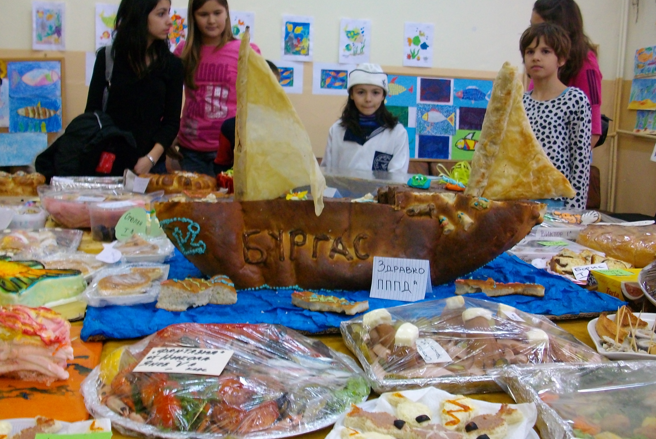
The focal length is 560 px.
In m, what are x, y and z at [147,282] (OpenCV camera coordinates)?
(-0.61, 0.22, 1.91)

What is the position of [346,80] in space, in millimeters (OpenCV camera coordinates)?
(187, -1390, 5670)

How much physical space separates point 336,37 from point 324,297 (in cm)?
430

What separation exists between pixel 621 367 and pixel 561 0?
10.2ft

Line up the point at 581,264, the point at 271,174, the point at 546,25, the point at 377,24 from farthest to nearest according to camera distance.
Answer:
the point at 377,24
the point at 546,25
the point at 581,264
the point at 271,174

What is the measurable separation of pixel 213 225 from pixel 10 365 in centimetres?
75

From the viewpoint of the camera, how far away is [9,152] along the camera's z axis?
5.22m

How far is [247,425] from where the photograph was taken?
43.7 inches

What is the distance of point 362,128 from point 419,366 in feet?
10.1

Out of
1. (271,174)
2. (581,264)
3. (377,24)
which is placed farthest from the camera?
(377,24)

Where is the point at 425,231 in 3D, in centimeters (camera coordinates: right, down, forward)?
(35, 4, 202)

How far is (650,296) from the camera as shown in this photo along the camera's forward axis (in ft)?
6.01

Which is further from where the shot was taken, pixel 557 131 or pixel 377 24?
pixel 377 24

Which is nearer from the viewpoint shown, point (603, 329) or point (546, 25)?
point (603, 329)

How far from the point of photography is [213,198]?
2.21m

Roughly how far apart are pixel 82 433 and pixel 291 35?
5.00 metres

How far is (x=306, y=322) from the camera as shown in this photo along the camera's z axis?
1.72 meters

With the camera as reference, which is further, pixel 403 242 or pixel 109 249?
pixel 109 249

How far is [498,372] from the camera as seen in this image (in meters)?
1.35

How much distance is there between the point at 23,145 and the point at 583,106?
472 cm

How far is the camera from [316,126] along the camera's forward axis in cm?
573

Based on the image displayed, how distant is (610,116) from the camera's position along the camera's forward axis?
6.37 metres

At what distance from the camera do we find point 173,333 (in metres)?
1.46
